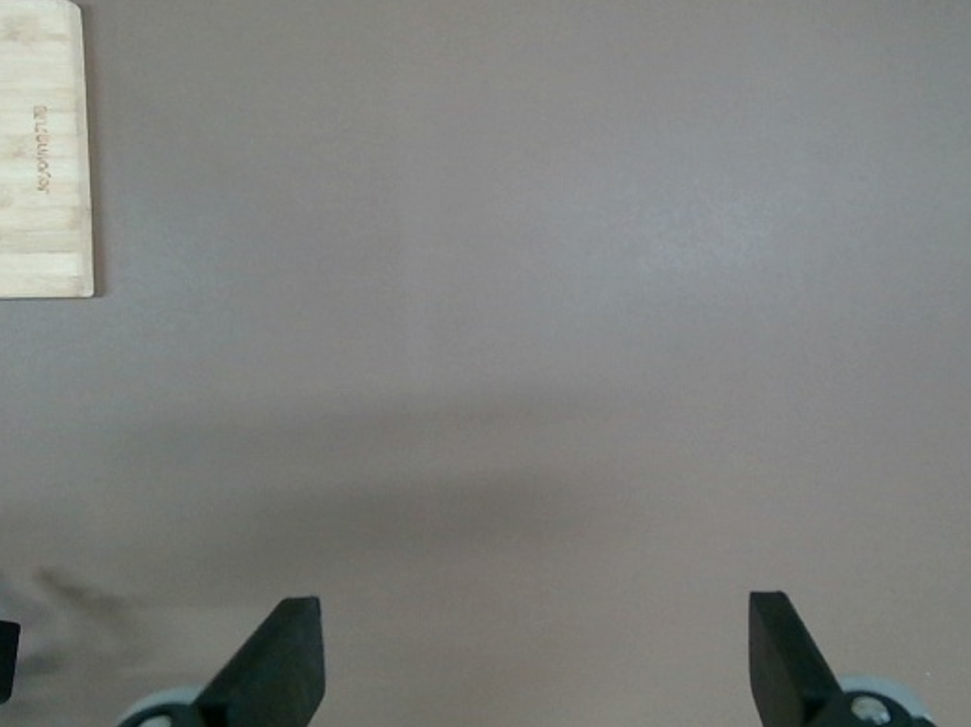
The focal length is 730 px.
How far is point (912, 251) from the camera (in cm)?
60.2
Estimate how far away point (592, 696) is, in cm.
62.4
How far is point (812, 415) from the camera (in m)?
0.61
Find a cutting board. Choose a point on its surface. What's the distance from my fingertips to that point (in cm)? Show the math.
Where the fingertips would meet: at (536, 604), depth ≈ 16.4 cm
Cutting board: at (38, 227), depth ≈ 58.5 cm
Forward = object depth - fingertip depth = 58.5 - 16.4 = 42.1 cm
Right of the fingertips ≈ -43.5 cm
Down from the fingertips ≈ -15.3 cm
Total distance = √(forward² + right² + down²) = √(42.1² + (-43.5)² + (-15.3)²) = 62.4 cm
